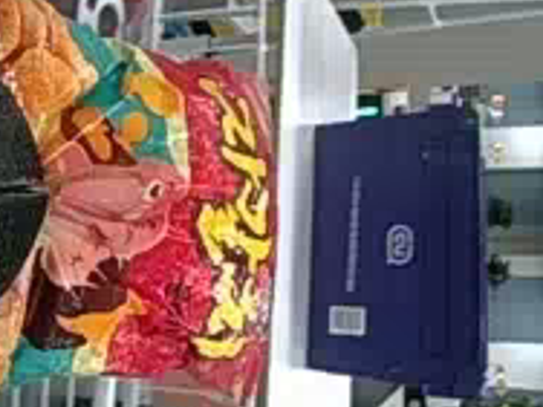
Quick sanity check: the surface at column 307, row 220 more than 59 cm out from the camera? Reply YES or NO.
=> YES
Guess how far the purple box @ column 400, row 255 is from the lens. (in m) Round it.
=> 1.18 m
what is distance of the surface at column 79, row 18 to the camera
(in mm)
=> 303 mm
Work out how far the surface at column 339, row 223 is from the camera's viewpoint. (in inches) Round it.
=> 49 in
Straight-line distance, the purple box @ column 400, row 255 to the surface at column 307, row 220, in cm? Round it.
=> 19 cm
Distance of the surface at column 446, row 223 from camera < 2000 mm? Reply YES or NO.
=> YES
